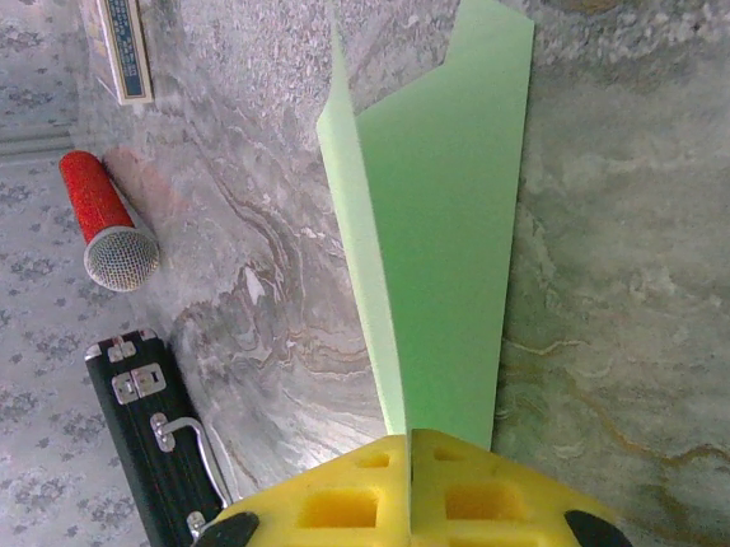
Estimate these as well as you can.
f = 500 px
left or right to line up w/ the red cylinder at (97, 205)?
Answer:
left
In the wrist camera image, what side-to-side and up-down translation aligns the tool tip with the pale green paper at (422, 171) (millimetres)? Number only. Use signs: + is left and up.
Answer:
(-3, 45)
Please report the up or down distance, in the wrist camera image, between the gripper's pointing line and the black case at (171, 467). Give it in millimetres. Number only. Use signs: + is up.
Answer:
-281
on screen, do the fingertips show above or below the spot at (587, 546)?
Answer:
above
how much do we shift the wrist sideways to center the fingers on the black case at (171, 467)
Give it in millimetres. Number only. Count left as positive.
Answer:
214
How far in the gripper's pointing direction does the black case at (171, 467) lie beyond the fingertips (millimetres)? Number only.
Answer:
260
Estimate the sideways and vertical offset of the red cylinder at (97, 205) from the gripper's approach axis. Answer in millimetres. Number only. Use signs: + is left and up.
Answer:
(266, -59)
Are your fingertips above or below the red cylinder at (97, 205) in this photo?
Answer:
below
